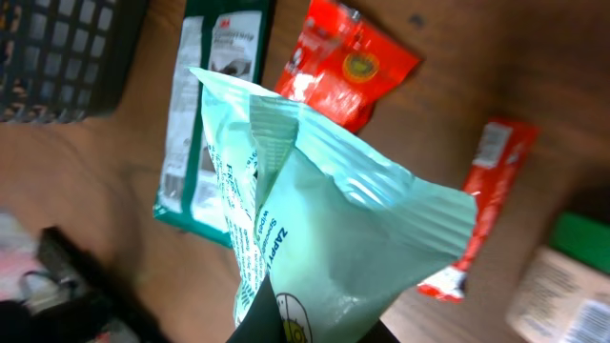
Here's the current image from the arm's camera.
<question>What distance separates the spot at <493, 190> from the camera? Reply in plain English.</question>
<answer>The spot at <493, 190> is at a depth of 0.233 m.</answer>
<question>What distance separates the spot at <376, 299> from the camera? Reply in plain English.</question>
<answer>The spot at <376, 299> is at a depth of 0.061 m.</answer>
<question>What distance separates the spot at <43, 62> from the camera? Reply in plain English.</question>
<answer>The spot at <43, 62> is at a depth of 0.371 m.</answer>
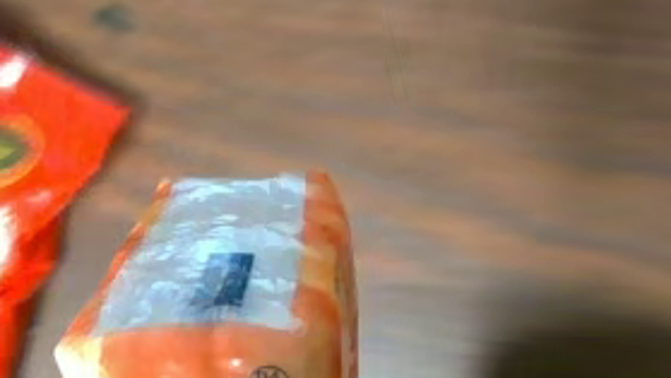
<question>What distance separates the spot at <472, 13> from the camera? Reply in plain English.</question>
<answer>The spot at <472, 13> is at a depth of 0.266 m.</answer>
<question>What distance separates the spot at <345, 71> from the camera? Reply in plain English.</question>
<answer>The spot at <345, 71> is at a depth of 0.274 m.</answer>
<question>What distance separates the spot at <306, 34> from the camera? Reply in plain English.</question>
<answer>The spot at <306, 34> is at a depth of 0.277 m.</answer>
